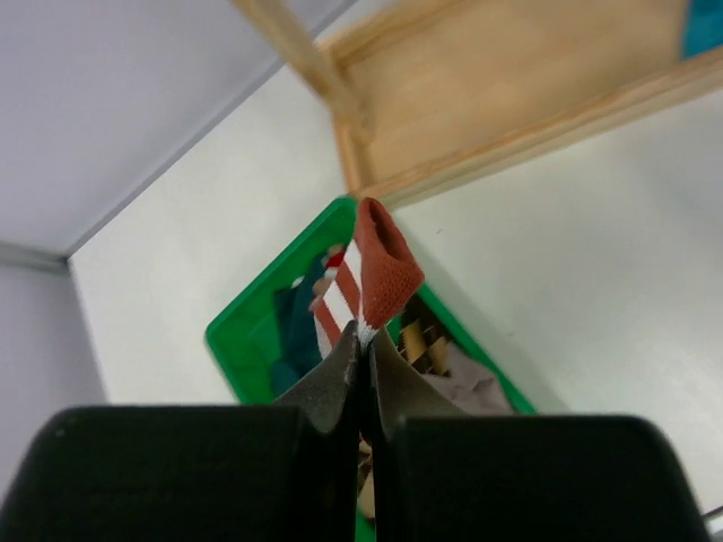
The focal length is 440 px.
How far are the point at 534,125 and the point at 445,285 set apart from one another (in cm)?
18.6

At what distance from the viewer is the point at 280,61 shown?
2.196 ft

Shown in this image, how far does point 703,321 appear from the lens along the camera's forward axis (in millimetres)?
390

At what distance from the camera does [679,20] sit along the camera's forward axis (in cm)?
44.1

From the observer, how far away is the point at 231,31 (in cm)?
60.4

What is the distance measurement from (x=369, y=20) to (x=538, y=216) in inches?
12.41

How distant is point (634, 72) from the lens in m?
0.448

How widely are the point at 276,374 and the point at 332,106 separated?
29.9 centimetres

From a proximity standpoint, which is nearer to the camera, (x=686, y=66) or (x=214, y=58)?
(x=686, y=66)

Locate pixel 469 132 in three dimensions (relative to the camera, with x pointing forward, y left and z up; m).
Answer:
(0.506, -0.116, 0.160)

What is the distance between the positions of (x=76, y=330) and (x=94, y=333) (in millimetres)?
80

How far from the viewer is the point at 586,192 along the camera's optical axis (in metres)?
0.450

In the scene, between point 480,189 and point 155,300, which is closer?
point 480,189

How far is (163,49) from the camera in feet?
1.900

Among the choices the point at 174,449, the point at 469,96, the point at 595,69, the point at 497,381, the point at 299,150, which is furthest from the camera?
the point at 299,150

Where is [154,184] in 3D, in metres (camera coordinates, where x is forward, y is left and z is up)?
(0.706, 0.343, 0.141)

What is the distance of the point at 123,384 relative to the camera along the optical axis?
646 millimetres

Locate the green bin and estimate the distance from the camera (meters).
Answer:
(231, 335), 0.542 meters

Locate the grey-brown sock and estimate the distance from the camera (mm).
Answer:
[381,270], 127 mm
